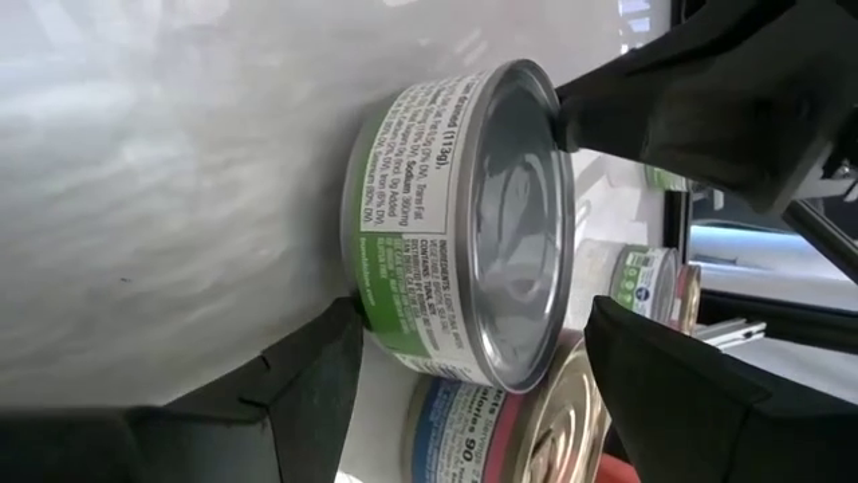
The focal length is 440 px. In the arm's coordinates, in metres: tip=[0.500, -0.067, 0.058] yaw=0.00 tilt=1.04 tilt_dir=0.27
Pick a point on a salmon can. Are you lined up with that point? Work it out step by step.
Salmon can: at (687, 303)
Spot straight below the gripper: (473, 321)
Gap right in the picture ≈ 0.348 m
Gap up in the picture ≈ -0.066 m, after correcting for the viewing angle (in raw pixels, the point is above the landing spot)
Picture right, in the arm's axes = (cos(yaw), sin(yaw)) = (cos(0.00), sin(0.00)) = (1.000, 0.000)
Picture up, in the arm's axes = (-sin(yaw), cos(yaw)) = (0.000, 1.000)
Move = gap right × picture right + gap up × picture up = 0.348 × (1.000, 0.000) + (-0.066) × (0.000, 1.000) = (0.348, -0.066) m
New position = tip + move = (0.500, -0.067) + (0.348, -0.066) = (0.848, -0.133) m
Length of the move = √(0.348² + (-0.066)²) = 0.354 m
Lined up (within 0.02 m)? 0.354 ≥ 0.02, so no
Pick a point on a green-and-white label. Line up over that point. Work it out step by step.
Green-and-white label: at (638, 266)
Spot straight below the gripper: (473, 321)
Gap right in the picture ≈ 0.260 m
Gap up in the picture ≈ -0.022 m, after correcting for the viewing angle (in raw pixels, the point is above the landing spot)
Picture right, in the arm's axes = (cos(yaw), sin(yaw)) = (cos(0.00), sin(0.00)) = (1.000, 0.000)
Picture up, in the arm's axes = (-sin(yaw), cos(yaw)) = (0.000, 1.000)
Move = gap right × picture right + gap up × picture up = 0.260 × (1.000, 0.000) + (-0.022) × (0.000, 1.000) = (0.260, -0.022) m
New position = tip + move = (0.500, -0.067) + (0.260, -0.022) = (0.760, -0.089) m
Length of the move = √(0.260² + (-0.022)²) = 0.261 m
Already lined up (within 0.02 m)? 0.261 ≥ 0.02, so no
